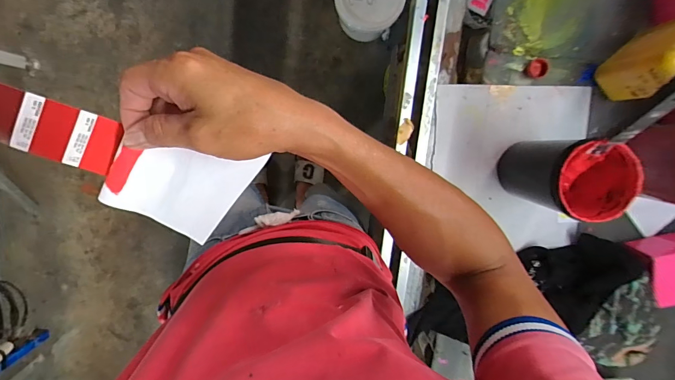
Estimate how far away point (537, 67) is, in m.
0.570
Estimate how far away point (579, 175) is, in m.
0.475
